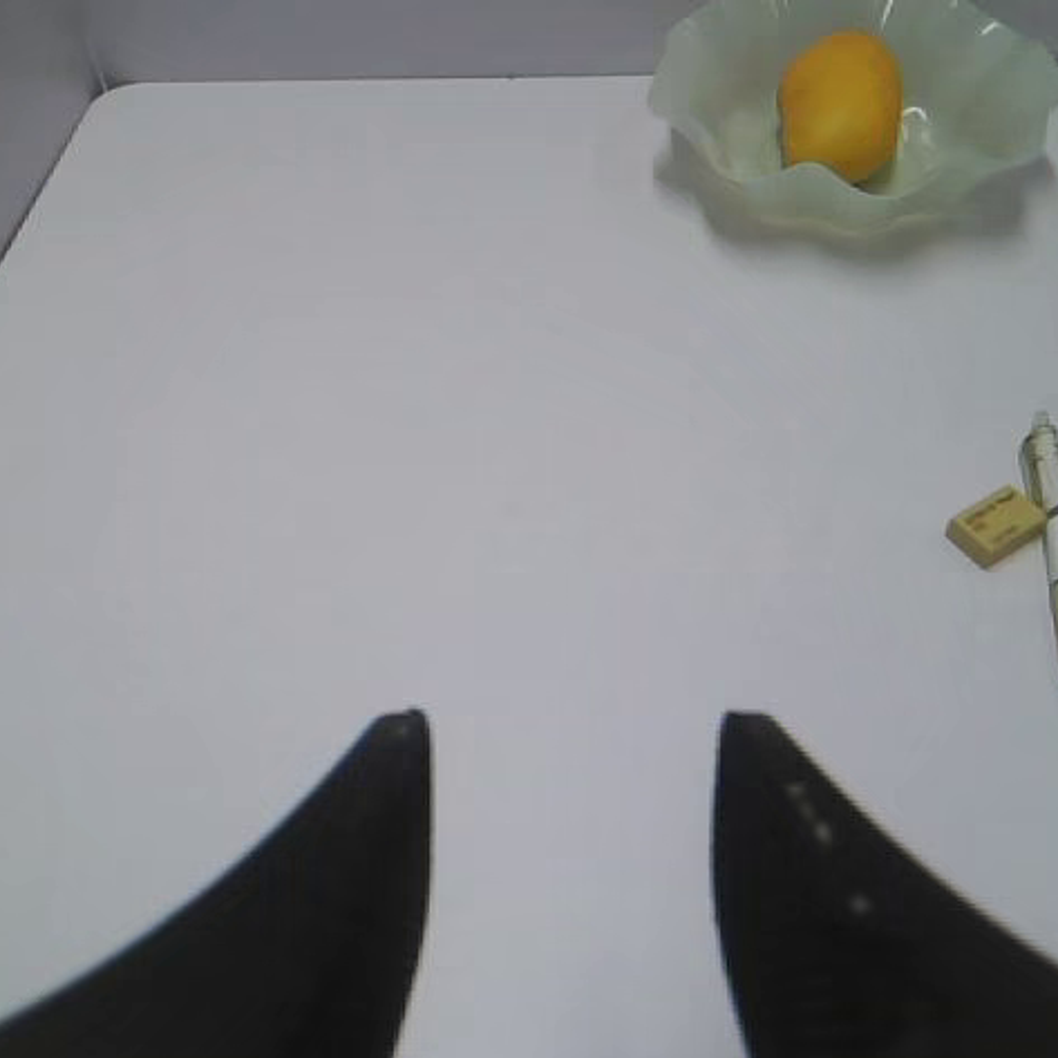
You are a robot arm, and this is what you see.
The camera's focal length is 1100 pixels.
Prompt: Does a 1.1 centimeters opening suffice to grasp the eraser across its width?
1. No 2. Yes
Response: 1.

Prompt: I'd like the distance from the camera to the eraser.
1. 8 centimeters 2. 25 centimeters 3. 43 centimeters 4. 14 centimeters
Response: 3.

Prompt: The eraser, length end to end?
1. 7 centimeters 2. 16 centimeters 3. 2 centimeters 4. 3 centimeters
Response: 4.

